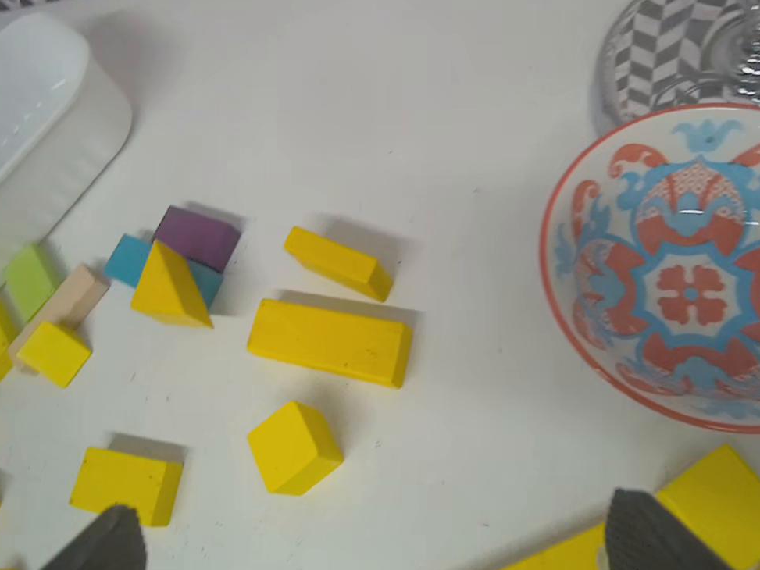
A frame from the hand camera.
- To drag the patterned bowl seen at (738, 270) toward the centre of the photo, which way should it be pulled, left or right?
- left
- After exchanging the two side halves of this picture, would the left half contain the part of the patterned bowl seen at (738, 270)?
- yes
